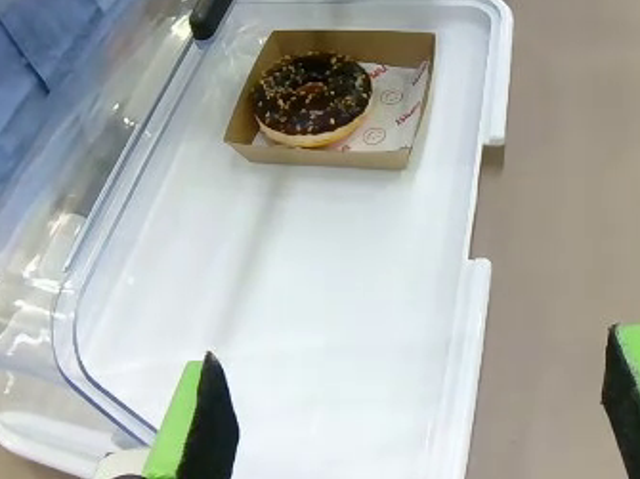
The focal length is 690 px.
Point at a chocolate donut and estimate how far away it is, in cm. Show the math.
Location: (310, 98)
Edges: (253, 99), (369, 99)
Apparent size = 369 - 253 = 116 px
Real size ≈ 9.0 cm
Depth = focal length × real size / apparent size = 690 × 9.0 / 116 = 53.5 cm
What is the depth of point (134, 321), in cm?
44.4
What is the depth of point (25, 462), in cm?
38.0
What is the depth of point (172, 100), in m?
0.311
